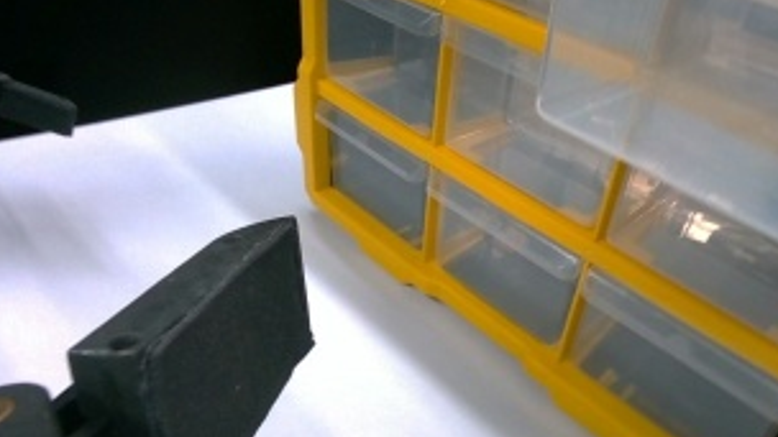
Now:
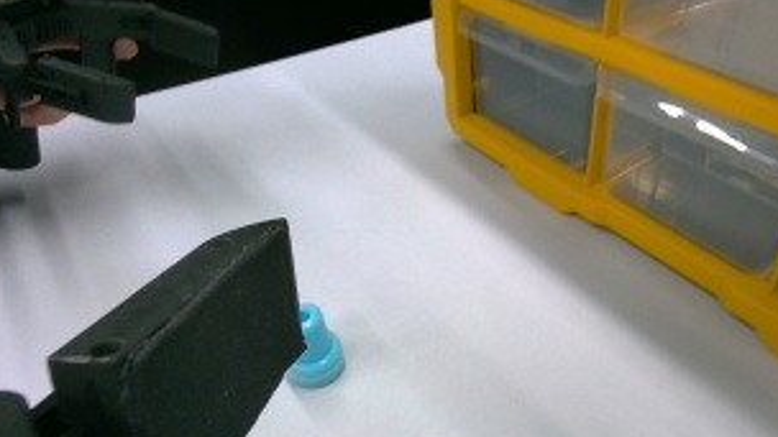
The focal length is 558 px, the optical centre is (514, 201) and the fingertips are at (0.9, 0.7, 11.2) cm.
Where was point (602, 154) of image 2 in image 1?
[434, 237]
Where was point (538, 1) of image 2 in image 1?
[383, 106]
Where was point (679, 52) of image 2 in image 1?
[488, 167]
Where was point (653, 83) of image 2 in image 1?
[470, 188]
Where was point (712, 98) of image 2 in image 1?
[511, 206]
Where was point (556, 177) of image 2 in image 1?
[397, 253]
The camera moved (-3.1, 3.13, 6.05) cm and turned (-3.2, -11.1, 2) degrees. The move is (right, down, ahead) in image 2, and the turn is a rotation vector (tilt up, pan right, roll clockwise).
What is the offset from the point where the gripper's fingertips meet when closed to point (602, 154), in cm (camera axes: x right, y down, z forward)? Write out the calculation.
In image 1: (434, 237)
Lens distortion: small
With the camera's turn undone = (434, 237) rotated by (3.2, 11.1, -2) degrees = (543, 206)
Parallax in x = 543 - 602 = -59 px
Pixels from centre = 543 - 514 = 29 px
Depth = (focal length · move right - pixels from centre · move ahead) / parallax = (558 · (-3.1) - 29 · 6.05) / (-59) = (-1729.8 - 175.45) / (-59) = -1905.25 / (-59) = 32.3 cm
Right of the camera = (x - centre x) · depth / focal length = (602 - 514) · 32.3 / 558 = 5.1 cm
Down from the camera = (y - centre y) · depth / focal length = (154 - 201) · 32.3 / 558 = -2.7 cm
Offset = (right, down, depth) - fingertips = (5.1, -2.7, 32.3) - (0.9, 0.7, 11.2) = (4.2, -3.4, 21.1) cm
Would closing now pinch that exact spot? no
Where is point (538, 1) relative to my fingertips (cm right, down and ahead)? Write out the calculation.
In image 1: (383, 106)
Lens distortion: small
With the camera's turn undone = (383, 106) rotated by (3.2, 11.1, -2) degrees = (489, 79)
Parallax in y = 79 - 1 = 78 px
Pixels from centre = 79 - 201 = -122 px
Depth = (focal length · move down - pixels from centre · move ahead) / parallax = (558 · 3.13 - (-122) · 6.05) / 78 = (1746.54 - (-738.1)) / 78 = 2484.64 / 78 = 31.9 cm
Right of the camera = (x - centre x) · depth / focal length = (538 - 514) · 31.9 / 558 = 1.4 cm
Down from the camera = (y - centre y) · depth / focal length = (1 - 201) · 31.9 / 558 = -11.4 cm
Offset = (right, down, depth) - fingertips = (1.4, -11.4, 31.9) - (0.9, 0.7, 11.2) = (0.5, -12.1, 20.7) cm
Would closing now pinch that exact spot? no
